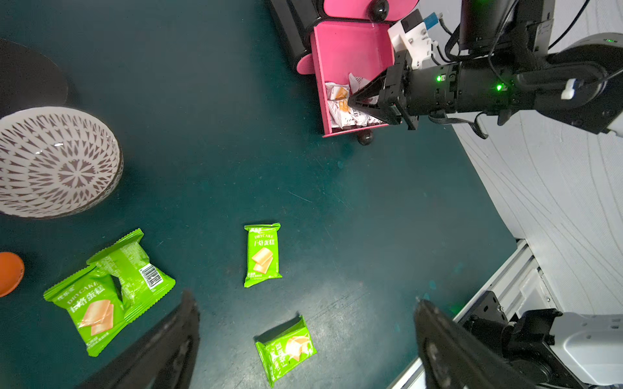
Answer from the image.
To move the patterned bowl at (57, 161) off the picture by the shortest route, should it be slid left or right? Left
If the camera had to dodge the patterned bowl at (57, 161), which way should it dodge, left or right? Right
